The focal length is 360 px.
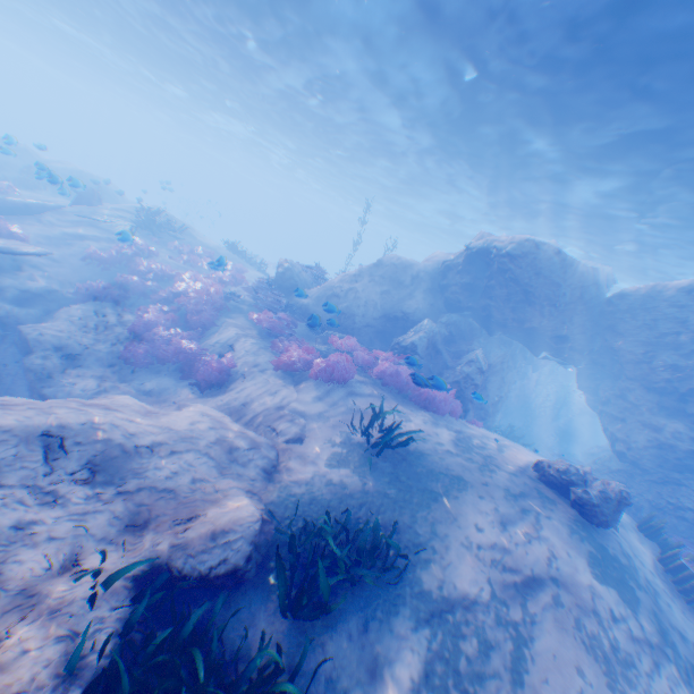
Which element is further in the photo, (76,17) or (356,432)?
(76,17)

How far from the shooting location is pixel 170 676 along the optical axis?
3861 mm

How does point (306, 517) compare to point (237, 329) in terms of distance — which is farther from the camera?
point (237, 329)

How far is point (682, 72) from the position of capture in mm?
9362

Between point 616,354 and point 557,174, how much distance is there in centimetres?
879

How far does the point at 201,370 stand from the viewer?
35.7ft

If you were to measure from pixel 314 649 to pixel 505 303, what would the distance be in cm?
1317

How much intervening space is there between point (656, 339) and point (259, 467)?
1433 centimetres

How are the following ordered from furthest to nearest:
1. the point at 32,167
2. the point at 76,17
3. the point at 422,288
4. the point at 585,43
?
the point at 76,17, the point at 32,167, the point at 422,288, the point at 585,43

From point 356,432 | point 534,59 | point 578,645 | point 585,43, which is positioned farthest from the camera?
point 534,59

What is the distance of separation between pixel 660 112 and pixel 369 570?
48.2 ft

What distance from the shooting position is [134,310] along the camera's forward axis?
14672 mm

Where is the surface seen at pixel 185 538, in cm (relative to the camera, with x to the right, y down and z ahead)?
(-219, 259, 486)

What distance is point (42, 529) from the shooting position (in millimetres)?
4482

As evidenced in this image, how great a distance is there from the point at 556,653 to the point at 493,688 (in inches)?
50.8

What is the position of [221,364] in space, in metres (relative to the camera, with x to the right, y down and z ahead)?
(-3.81, 0.53, 10.94)

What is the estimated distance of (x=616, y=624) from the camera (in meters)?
6.11

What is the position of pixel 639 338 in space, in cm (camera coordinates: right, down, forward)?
(1068, -31, 1345)

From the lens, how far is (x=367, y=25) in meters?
13.0

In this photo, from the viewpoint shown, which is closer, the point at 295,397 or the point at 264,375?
the point at 295,397

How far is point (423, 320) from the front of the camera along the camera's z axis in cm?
1513

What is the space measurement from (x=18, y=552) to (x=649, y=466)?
1655 centimetres

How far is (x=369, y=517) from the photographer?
21.5ft
